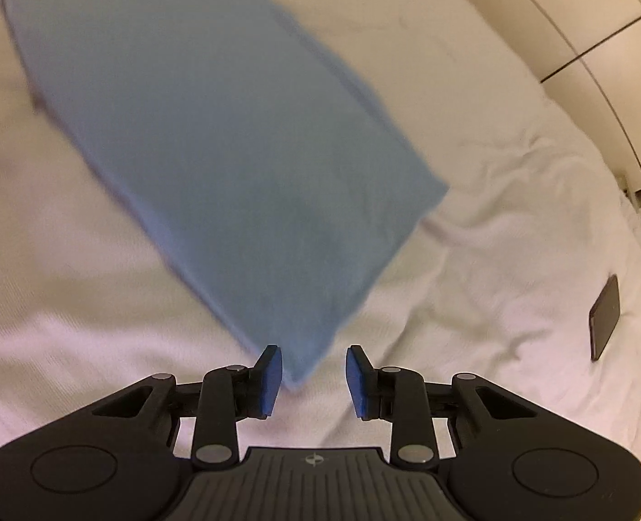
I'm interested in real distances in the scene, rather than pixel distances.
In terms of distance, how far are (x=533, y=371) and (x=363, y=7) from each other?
498mm

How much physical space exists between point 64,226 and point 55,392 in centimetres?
8.5

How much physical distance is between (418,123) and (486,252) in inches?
5.96

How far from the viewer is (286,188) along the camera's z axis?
0.219 metres

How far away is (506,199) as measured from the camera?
36.4 cm

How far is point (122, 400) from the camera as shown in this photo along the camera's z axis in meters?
0.071

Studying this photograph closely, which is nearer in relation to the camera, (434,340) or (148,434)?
(148,434)

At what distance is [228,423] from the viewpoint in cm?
6.5

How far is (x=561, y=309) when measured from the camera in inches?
11.40

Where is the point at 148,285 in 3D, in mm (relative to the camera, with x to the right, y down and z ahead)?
(-90, 12, 160)

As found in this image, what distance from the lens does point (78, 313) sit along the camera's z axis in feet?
0.447

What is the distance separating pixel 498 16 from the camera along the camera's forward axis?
126.2 cm

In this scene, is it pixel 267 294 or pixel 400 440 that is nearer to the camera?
pixel 400 440

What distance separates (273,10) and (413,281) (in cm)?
31.1

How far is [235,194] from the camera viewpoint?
0.196 metres

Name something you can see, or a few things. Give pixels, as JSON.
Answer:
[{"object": "dark phone", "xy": [604, 317]}]

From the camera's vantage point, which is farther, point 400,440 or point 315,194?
point 315,194

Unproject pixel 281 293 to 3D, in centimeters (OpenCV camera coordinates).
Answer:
(-2.3, 2.0, 19.7)
